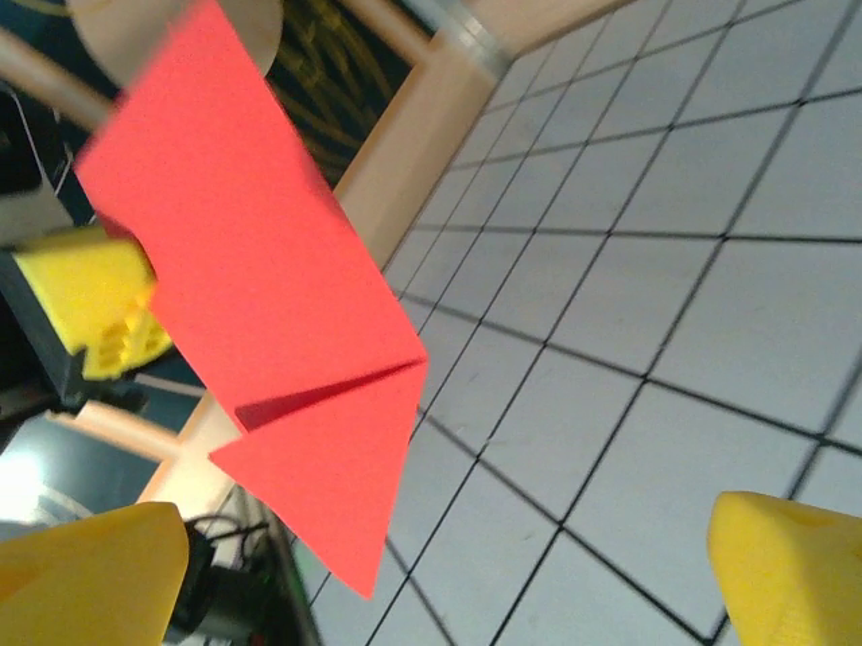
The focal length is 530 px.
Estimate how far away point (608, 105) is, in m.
0.511
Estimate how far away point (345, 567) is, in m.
0.199
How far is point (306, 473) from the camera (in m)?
0.175
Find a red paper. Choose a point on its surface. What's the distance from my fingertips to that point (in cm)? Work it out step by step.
Where the fingertips would meet: pixel (442, 524), depth ~ 9.3 cm
Red paper: pixel (257, 269), depth ~ 15.2 cm
Ahead = object depth - fingertip depth = 15.2 - 9.3 = 5.9 cm
Right of the fingertips ~ -5.1 cm
Down from the fingertips ~ -5.1 cm
Distance = sqrt(ahead**2 + right**2 + down**2) = sqrt(5.9**2 + (-5.1)**2 + (-5.1)**2) = 9.3 cm
